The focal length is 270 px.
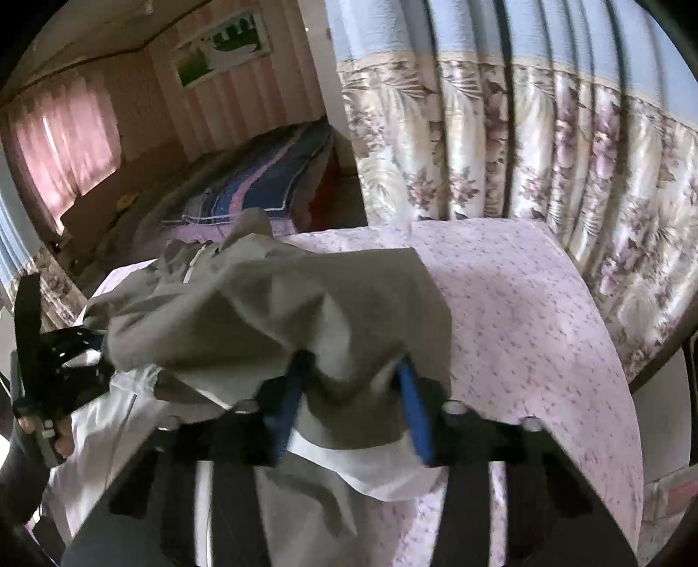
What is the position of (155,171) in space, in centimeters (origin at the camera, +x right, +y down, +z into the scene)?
(-237.1, -140.7, 241.2)

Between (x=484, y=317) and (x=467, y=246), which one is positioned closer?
(x=484, y=317)

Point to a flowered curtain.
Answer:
[545, 152]

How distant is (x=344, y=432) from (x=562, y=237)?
1.493 feet

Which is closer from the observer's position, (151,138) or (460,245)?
(460,245)

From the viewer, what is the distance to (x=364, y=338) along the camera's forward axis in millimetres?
103

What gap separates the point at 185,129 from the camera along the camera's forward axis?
2.604 m

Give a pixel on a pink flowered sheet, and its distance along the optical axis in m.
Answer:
(523, 305), 0.229 m

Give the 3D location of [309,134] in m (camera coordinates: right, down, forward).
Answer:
(-0.338, -1.263, 1.952)

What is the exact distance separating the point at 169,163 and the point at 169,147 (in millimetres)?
248

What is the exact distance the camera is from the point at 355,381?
99 millimetres

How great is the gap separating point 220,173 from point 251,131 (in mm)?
1487

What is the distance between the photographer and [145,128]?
84.02 inches

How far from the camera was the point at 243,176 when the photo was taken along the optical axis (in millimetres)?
1432

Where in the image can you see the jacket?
(271,314)

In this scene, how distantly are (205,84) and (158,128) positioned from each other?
836 millimetres

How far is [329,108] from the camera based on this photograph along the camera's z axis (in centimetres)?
202.0

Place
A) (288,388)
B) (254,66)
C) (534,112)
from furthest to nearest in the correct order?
(254,66), (534,112), (288,388)

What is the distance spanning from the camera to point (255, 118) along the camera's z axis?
2576mm

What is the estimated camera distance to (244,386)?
0.134 metres
